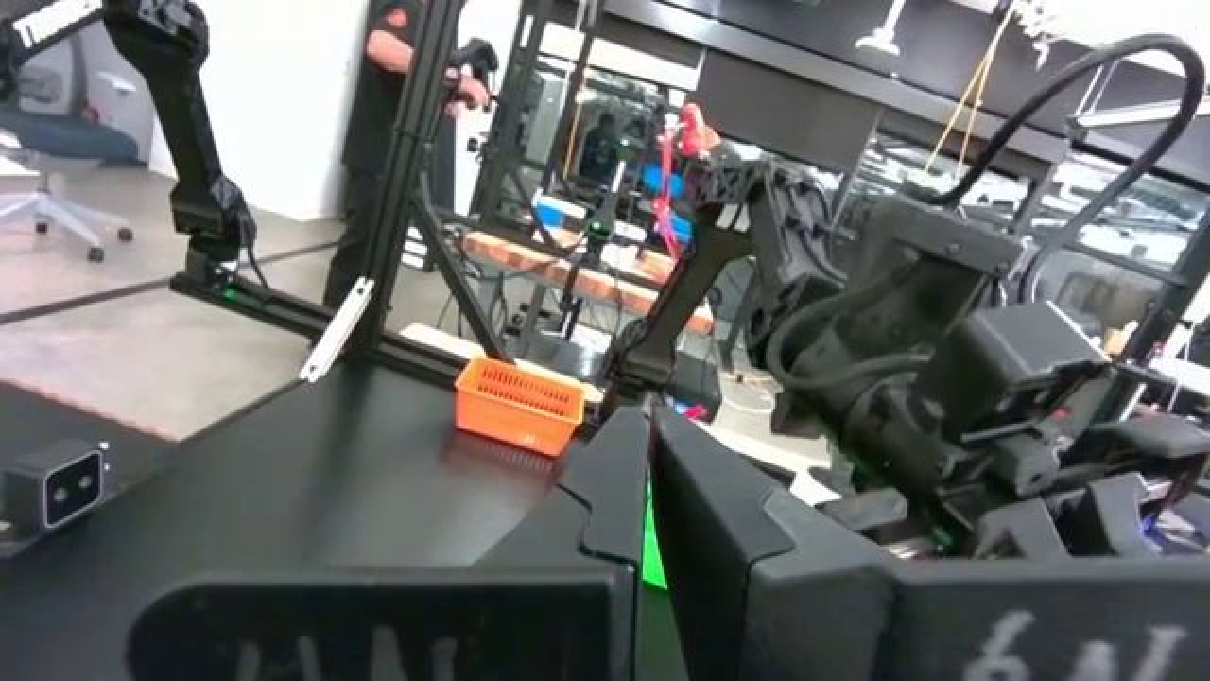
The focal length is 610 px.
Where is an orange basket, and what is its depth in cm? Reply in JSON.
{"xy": [518, 405], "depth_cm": 71.1}
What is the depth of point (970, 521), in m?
0.229
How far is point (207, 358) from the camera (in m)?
2.309
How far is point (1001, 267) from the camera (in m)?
0.267
